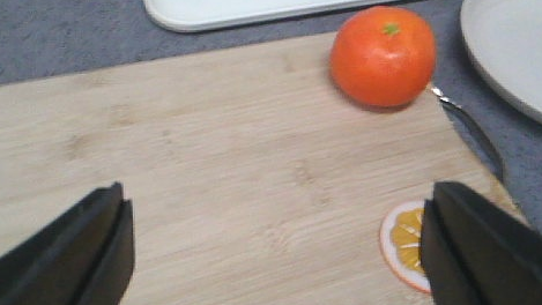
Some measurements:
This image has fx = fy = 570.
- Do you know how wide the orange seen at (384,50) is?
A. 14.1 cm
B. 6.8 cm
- B. 6.8 cm
